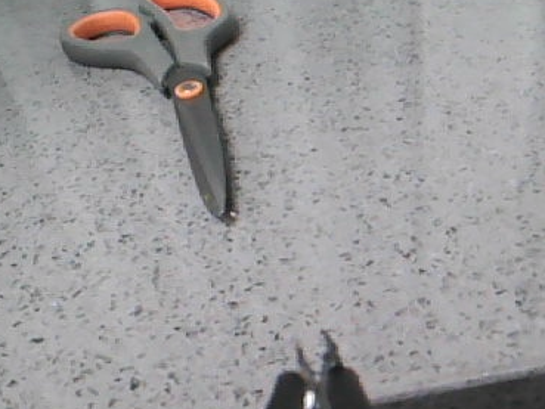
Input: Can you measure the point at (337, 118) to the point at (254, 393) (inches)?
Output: 5 inches
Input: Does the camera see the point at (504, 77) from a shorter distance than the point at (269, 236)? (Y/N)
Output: N
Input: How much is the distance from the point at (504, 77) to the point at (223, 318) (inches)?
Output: 6 inches
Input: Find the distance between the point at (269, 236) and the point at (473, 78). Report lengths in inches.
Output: 5 inches
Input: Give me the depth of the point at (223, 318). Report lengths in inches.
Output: 8 inches
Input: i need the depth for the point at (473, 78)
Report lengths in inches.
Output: 11 inches
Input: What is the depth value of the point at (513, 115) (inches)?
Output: 10 inches
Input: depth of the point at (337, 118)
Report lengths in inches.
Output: 11 inches
